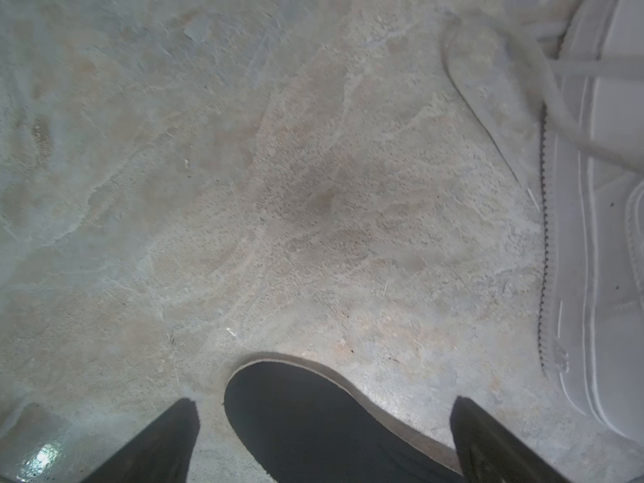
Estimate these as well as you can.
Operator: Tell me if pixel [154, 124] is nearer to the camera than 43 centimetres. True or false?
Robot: True.
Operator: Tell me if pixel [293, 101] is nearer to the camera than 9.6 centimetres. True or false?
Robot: False.
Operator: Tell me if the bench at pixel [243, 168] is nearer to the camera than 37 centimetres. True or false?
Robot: True.
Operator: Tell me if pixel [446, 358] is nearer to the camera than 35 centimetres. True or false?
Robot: True.
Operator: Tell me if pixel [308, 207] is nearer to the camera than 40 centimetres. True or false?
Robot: True.
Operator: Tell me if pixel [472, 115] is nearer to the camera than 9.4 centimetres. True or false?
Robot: False.
